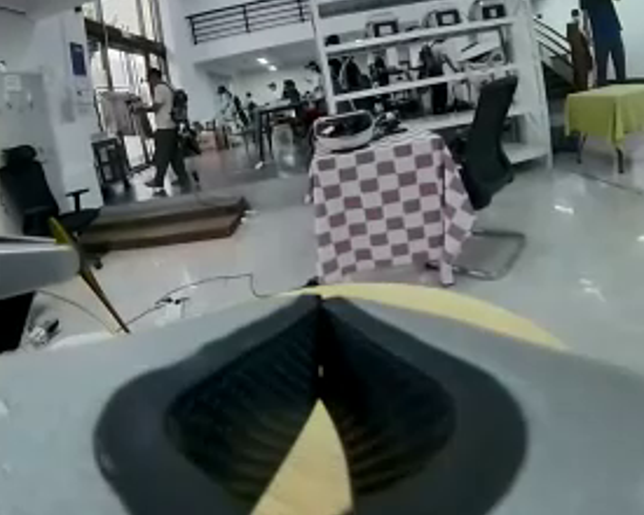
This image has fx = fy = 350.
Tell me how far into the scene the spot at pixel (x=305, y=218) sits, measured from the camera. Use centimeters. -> 337.8 cm
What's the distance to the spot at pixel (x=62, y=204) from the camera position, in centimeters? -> 330.5 cm
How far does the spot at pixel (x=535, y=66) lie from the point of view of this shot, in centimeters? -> 285.1 cm
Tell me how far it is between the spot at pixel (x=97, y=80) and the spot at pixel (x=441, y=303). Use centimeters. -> 504.1 cm
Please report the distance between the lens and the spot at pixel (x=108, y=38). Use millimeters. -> 3587 mm
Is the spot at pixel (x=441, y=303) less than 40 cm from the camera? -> no
